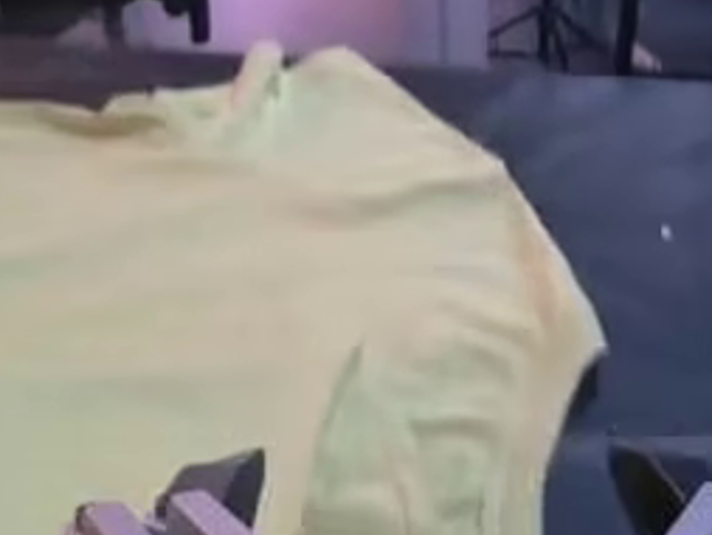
Operator: How far from the camera would you say point x=88, y=330 is?
Robot: 36.9 cm
Operator: Point x=204, y=116 closer than the shirt seen at x=26, y=268? (Y/N)
Robot: N
Operator: Is point x=370, y=156 at less than 90 cm from the camera? (Y/N)
Robot: Y
